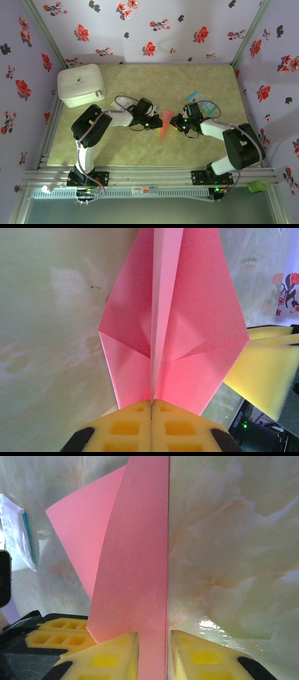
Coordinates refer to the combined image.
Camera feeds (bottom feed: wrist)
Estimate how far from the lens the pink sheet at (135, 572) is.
It's roughly 111mm from the lens.
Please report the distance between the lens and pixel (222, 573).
About 86mm from the camera.
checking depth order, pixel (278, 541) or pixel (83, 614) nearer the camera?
That would be pixel (278, 541).
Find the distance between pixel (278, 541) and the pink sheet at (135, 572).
~73mm
